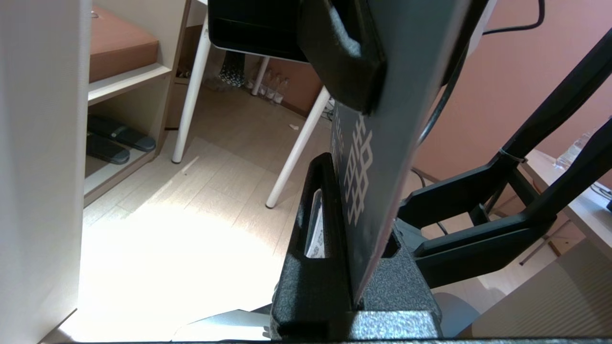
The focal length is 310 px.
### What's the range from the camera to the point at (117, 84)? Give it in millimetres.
about 912 millimetres

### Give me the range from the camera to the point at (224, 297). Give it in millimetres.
about 1030 millimetres

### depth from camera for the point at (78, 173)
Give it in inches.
about 21 inches

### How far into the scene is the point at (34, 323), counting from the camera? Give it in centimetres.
about 65 centimetres

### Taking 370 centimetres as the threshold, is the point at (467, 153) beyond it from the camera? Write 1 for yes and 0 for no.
0

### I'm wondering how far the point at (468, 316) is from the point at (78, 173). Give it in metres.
about 1.53 metres

